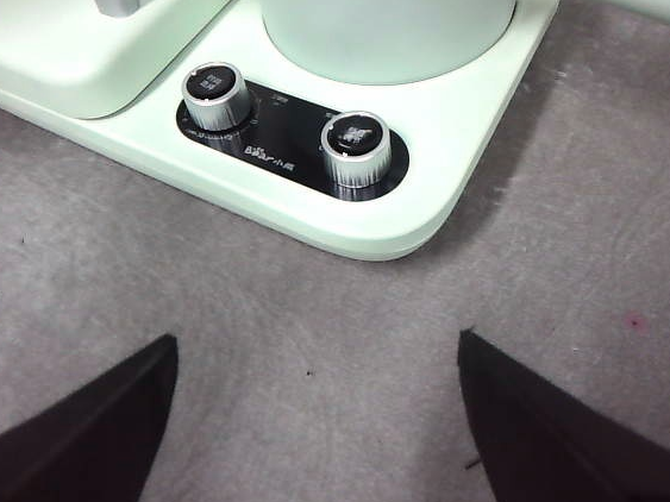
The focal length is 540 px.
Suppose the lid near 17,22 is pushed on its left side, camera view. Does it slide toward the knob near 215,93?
yes
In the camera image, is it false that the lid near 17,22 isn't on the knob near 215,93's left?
yes
